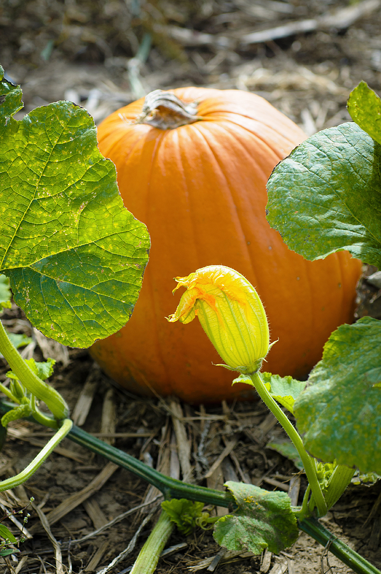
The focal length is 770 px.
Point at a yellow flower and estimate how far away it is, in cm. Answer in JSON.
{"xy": [226, 315], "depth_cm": 56.7}
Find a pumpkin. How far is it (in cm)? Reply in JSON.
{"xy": [213, 225], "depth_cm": 77.5}
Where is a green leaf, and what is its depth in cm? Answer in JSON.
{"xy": [257, 521], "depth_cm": 62.9}
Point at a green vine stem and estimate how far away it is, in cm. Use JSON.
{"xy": [295, 440], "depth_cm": 59.3}
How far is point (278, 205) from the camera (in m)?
0.582
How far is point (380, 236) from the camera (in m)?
0.586
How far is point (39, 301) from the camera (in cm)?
62.4
